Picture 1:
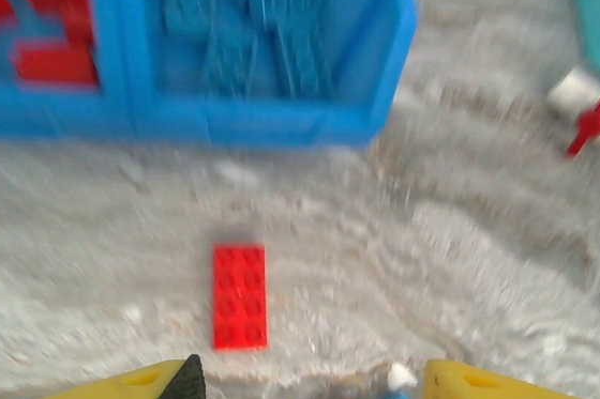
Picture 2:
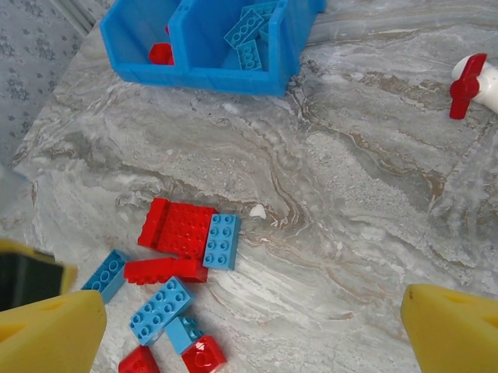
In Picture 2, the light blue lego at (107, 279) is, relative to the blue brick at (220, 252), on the left.
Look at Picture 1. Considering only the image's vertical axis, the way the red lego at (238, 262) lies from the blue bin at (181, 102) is down.
